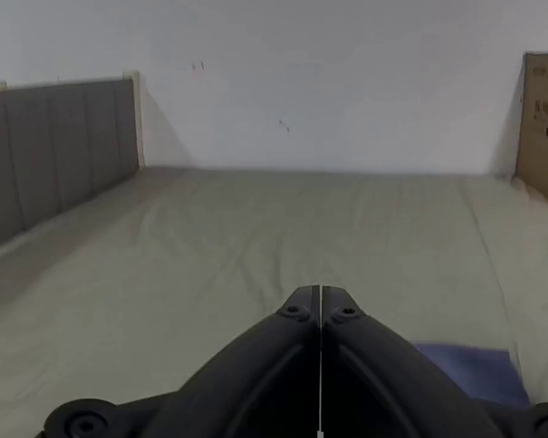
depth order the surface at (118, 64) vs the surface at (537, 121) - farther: the surface at (118, 64)
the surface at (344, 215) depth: 854 millimeters
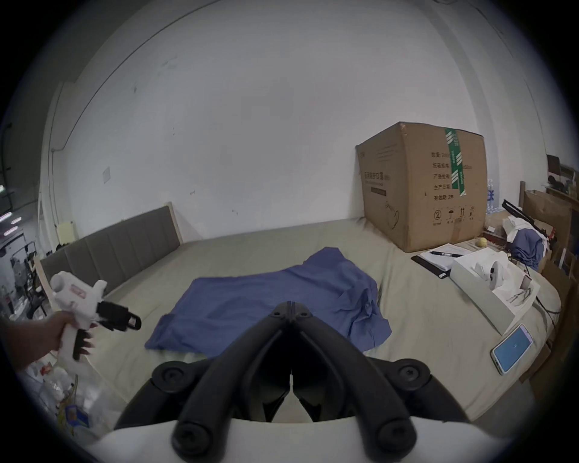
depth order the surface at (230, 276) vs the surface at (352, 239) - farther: the surface at (352, 239)
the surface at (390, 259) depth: 549 millimeters
